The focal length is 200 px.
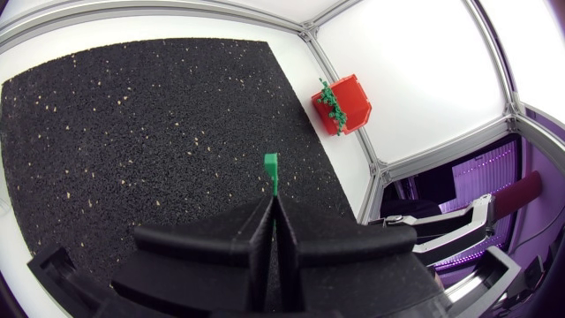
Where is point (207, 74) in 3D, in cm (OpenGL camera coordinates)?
(-11.4, 12.0, -31.7)

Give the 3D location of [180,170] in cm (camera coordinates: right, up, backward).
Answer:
(-11.9, -3.3, -23.3)

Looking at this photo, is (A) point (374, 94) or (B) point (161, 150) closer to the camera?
(B) point (161, 150)

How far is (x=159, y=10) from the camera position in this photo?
0.898 ft

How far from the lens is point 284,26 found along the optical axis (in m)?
0.643

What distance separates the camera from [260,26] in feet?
1.796

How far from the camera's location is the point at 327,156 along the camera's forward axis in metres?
0.516

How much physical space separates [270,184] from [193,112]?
0.172m

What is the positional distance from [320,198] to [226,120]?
0.884 feet

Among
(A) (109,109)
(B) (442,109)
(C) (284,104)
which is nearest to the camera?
(A) (109,109)

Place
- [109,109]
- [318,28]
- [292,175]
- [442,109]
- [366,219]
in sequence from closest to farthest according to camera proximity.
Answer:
[109,109] → [292,175] → [366,219] → [442,109] → [318,28]

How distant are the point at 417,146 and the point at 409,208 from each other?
420 millimetres

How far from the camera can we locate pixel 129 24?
0.759 feet

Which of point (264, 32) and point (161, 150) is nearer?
point (161, 150)

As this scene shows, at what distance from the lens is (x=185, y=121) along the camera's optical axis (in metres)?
0.261

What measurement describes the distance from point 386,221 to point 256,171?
1.325ft

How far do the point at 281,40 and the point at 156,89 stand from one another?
0.497 metres

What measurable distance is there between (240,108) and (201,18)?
244 millimetres

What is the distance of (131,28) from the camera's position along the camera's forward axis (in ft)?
0.771

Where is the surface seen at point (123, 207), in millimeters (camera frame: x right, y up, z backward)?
(-164, -68, -164)

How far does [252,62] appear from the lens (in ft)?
1.389

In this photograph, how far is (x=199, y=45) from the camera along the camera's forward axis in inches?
12.72
